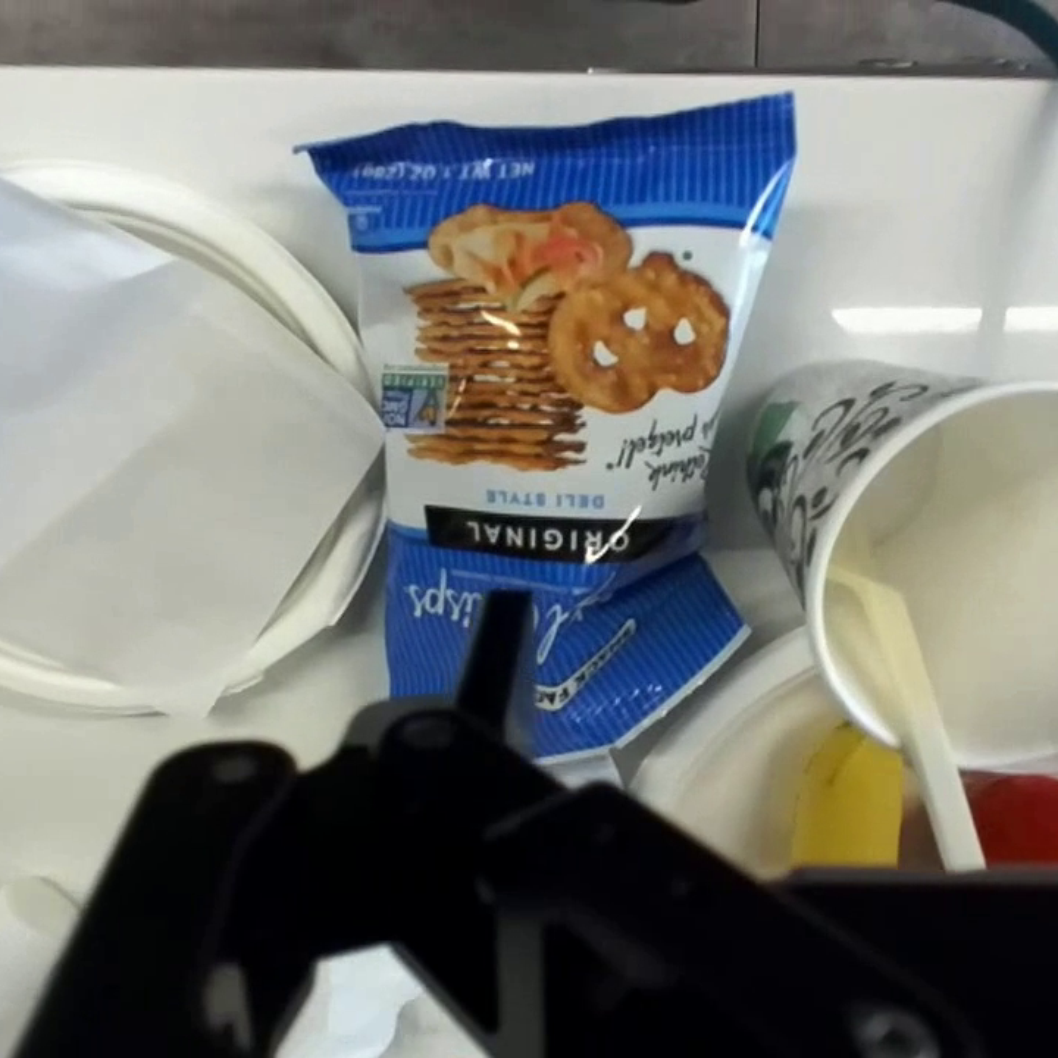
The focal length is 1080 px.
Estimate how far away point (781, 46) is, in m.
1.100
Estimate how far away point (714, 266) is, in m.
0.259
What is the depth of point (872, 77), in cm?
30.3
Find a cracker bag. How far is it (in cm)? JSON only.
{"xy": [559, 244], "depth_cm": 25.8}
